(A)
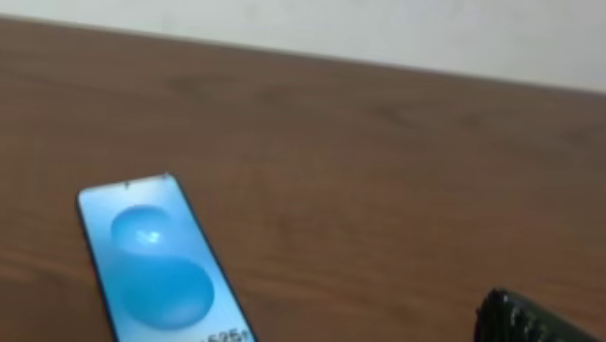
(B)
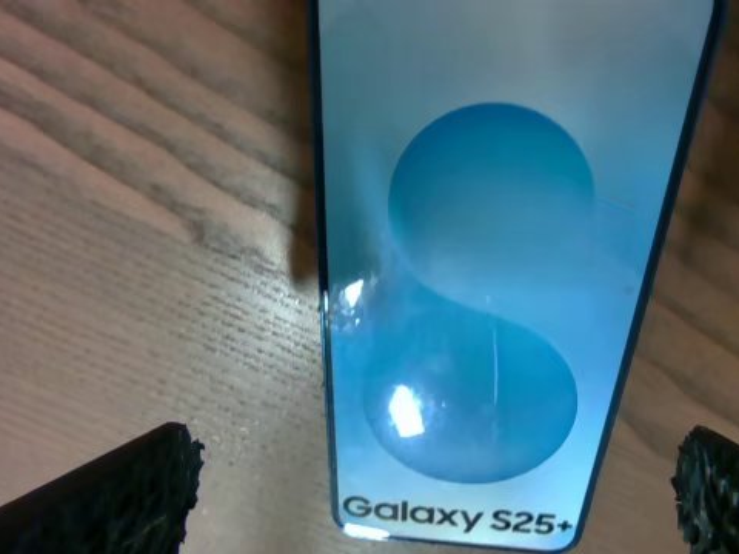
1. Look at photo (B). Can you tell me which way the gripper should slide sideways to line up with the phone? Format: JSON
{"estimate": "right"}
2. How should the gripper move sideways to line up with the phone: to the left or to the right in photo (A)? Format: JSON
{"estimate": "left"}
